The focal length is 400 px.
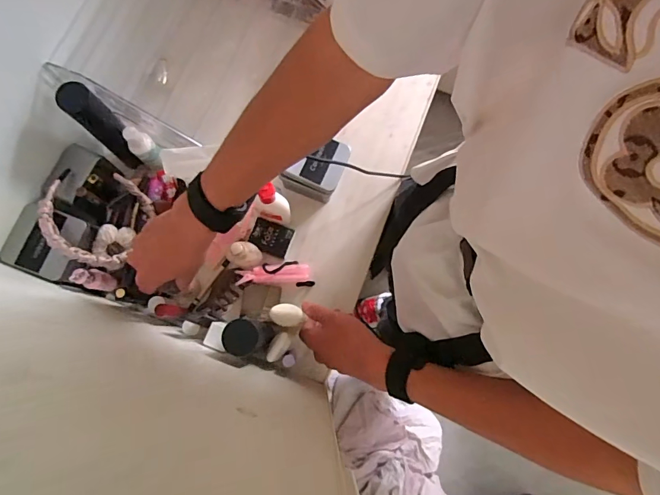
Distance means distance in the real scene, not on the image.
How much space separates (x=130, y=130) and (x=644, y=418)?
24.06 inches

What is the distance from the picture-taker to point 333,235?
0.65 metres

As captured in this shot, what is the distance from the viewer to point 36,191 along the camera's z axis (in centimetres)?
54.2

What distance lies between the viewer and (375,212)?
0.66m

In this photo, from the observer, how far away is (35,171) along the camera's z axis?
53.6cm

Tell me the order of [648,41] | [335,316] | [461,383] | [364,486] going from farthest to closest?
1. [364,486]
2. [335,316]
3. [461,383]
4. [648,41]

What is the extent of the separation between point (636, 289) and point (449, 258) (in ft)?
0.71

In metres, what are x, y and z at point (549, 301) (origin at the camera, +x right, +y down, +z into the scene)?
(0.136, 0.033, 0.250)

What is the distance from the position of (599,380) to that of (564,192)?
4.11 inches

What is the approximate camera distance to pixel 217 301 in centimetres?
61.0

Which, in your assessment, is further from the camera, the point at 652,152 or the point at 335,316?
the point at 335,316

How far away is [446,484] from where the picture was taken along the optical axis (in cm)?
137.6

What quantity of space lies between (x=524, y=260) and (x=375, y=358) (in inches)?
9.22

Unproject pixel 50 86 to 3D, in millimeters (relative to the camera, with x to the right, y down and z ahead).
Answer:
(-350, -202, 506)

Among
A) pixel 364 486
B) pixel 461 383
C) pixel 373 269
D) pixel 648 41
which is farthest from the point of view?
pixel 364 486

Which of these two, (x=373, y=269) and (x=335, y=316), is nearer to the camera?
(x=335, y=316)

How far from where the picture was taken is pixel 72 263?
51.7cm

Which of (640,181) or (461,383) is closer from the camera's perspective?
(640,181)

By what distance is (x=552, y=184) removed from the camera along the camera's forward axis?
0.23m

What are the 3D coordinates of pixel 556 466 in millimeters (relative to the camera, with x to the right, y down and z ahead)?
(181, 174, 322)

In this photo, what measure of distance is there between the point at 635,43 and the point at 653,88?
0.80 inches

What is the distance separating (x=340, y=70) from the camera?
300 millimetres

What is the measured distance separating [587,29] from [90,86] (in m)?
0.53
